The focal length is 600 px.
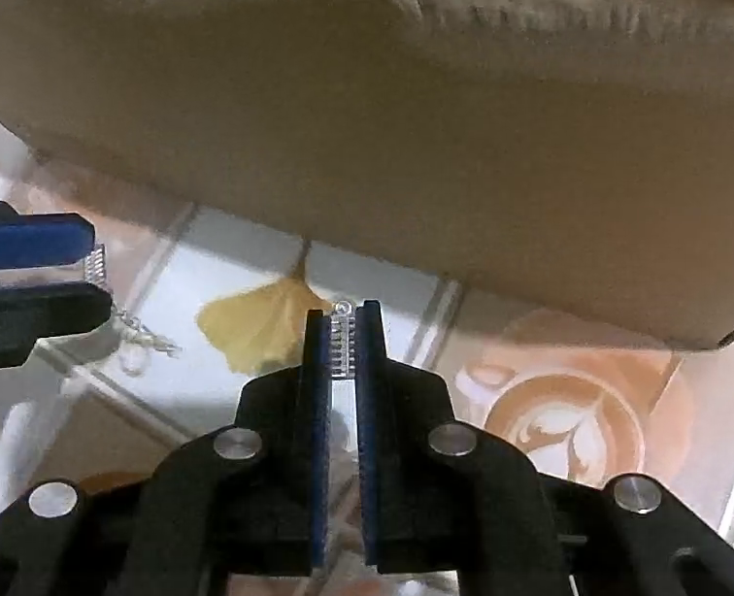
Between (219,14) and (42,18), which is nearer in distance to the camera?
(219,14)

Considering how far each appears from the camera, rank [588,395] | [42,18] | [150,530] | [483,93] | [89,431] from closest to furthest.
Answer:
[150,530] < [483,93] < [42,18] < [588,395] < [89,431]

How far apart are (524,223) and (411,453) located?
0.06 metres

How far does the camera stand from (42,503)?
0.224ft

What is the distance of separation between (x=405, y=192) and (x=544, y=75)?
2.18 inches

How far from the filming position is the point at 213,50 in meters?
0.11

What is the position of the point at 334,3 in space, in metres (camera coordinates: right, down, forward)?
(-0.005, -0.044, 0.081)

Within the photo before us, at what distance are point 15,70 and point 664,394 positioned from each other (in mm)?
214

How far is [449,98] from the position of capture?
0.09 meters

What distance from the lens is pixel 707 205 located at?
93mm

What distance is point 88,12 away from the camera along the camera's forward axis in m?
0.11

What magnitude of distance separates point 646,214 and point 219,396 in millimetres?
128

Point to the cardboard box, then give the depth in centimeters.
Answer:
[441,121], 10.1 centimeters

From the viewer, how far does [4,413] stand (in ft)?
0.61

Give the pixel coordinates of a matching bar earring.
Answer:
(341,350)

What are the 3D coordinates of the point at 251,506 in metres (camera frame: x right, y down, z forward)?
(-0.015, 0.029, 0.078)

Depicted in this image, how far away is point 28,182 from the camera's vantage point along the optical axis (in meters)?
0.23

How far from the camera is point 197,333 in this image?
184 millimetres

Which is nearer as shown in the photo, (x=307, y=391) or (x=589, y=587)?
(x=589, y=587)
